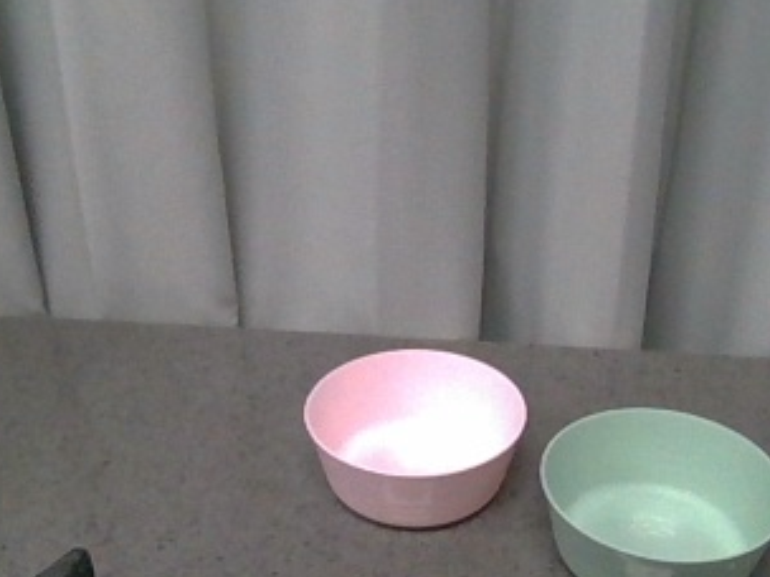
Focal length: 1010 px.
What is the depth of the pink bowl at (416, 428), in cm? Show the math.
Physical size ≈ 11.2 cm
Edges: (312, 439), (517, 439)
Apparent size = 517 - 312 = 205 px
Depth = focal length · physical size / apparent size = 1010 · 11.2 / 205 = 55.2 cm
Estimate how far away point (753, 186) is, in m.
0.66
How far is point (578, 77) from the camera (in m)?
0.61
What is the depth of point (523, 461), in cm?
57.9
